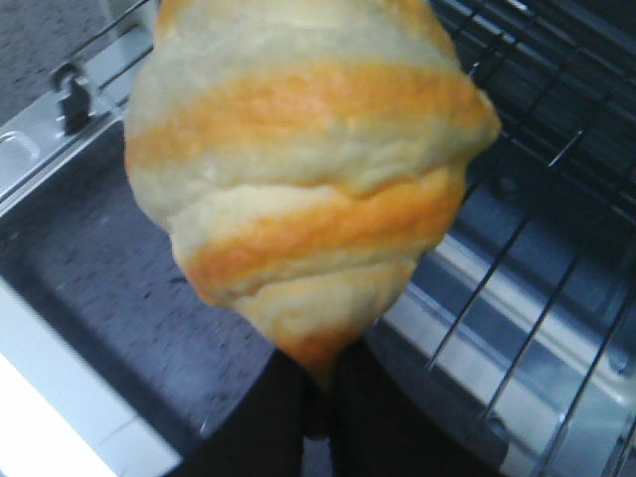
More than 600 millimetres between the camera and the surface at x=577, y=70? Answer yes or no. no
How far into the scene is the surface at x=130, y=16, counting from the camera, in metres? 0.243 metres
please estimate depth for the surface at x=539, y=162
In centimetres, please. 25.3 centimetres
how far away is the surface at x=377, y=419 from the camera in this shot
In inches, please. 2.9 inches
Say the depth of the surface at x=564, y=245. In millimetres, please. 232 millimetres
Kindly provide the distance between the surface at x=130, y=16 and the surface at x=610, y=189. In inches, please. 10.1 inches
